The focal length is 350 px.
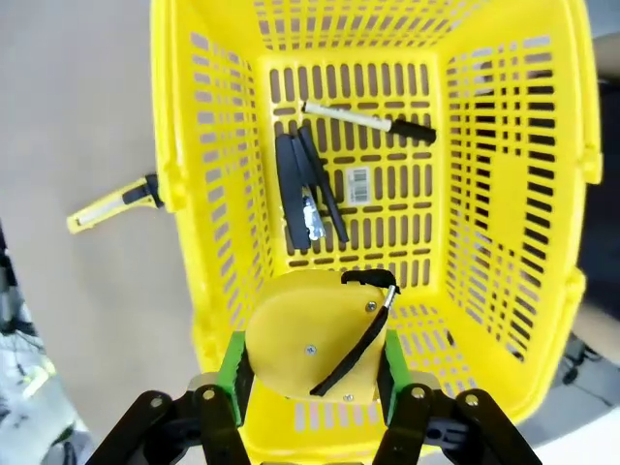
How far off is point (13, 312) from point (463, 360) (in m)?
0.80

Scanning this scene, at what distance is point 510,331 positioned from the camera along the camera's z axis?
267mm

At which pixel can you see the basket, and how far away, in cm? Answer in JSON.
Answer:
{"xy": [174, 146], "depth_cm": 16.1}

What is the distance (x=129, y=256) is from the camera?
377 millimetres

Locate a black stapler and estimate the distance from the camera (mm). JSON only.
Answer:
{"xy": [309, 189], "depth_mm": 336}

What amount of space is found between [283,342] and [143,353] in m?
0.38

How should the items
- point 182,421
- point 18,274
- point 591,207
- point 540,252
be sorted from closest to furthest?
1. point 182,421
2. point 540,252
3. point 591,207
4. point 18,274

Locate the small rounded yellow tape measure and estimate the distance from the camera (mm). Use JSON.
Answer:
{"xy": [314, 340], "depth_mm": 124}

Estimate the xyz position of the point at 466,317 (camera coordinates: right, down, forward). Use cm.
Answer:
(16.3, 7.9, 33.7)

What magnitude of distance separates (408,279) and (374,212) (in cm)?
9.0

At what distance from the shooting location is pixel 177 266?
1.257 ft

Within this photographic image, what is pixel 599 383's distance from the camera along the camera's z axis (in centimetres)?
128.3

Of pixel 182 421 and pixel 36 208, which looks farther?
pixel 36 208

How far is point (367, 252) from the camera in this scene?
0.38 m

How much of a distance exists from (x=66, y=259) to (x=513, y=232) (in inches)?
19.39

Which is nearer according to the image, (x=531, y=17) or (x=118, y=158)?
(x=531, y=17)

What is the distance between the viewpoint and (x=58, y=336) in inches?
16.20

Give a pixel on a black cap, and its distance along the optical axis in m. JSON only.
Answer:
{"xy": [415, 130], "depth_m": 0.327}

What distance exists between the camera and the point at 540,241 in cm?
22.4

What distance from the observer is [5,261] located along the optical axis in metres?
0.49

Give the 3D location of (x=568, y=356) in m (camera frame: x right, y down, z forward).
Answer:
(1.002, 0.446, 1.054)
